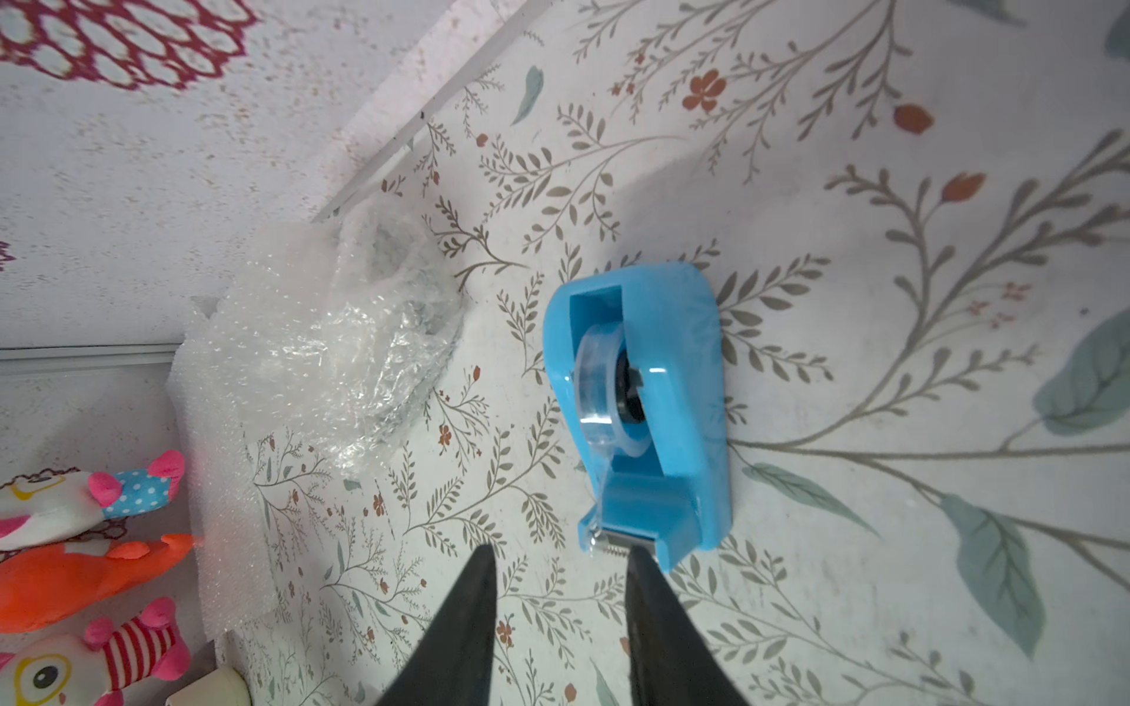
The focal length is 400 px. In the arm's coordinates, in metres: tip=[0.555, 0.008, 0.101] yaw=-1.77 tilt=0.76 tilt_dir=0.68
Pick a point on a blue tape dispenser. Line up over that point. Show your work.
Blue tape dispenser: pixel (633, 329)
Spot straight below the gripper: (651, 501)
Gap right in the image: about 0.000 m
Gap up in the image: about 0.055 m
Image right, in the arm's axes = (cos(yaw), sin(yaw)) = (cos(-1.77), sin(-1.77)) = (-0.198, -0.980)
Image up, in the arm's axes = (-sin(yaw), cos(yaw)) = (0.980, -0.198)
Move = gap right * image right + gap up * image up = 0.000 * (-0.198, -0.980) + 0.055 * (0.980, -0.198) = (0.054, -0.011) m
New position = tip + move = (0.555, 0.008) + (0.054, -0.011) = (0.609, -0.003) m
Length of the move = sqrt(0.054^2 + (-0.011)^2) = 0.055 m
Lined up already (within 0.02 m)? 0.055 >= 0.02, so no
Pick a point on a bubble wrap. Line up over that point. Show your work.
Bubble wrap: pixel (347, 280)
Spot straight below the gripper: (651, 501)
Gap right in the image: about -0.150 m
Gap up in the image: about 0.079 m
Image right, in the arm's axes = (cos(yaw), sin(yaw)) = (cos(-1.77), sin(-1.77)) = (-0.198, -0.980)
Image up, in the arm's axes = (-sin(yaw), cos(yaw)) = (0.980, -0.198)
Move = gap right * image right + gap up * image up = -0.150 * (-0.198, -0.980) + 0.079 * (0.980, -0.198) = (0.107, 0.131) m
New position = tip + move = (0.555, 0.008) + (0.107, 0.131) = (0.662, 0.139) m
Length of the move = sqrt(0.107^2 + 0.131^2) = 0.169 m
Lined up already (within 0.02 m)? 0.169 >= 0.02, so no
